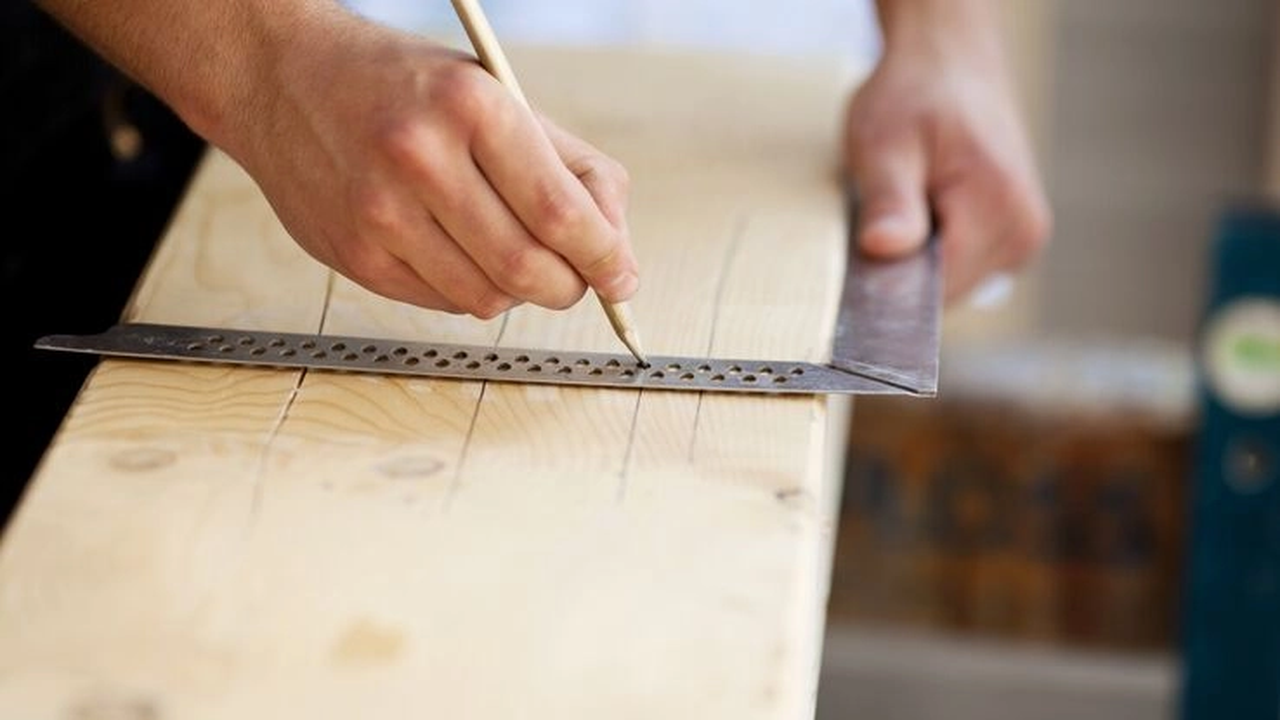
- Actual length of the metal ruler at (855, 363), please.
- That's around 0.280 m.
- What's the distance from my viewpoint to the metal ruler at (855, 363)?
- Depth: 0.869 m.
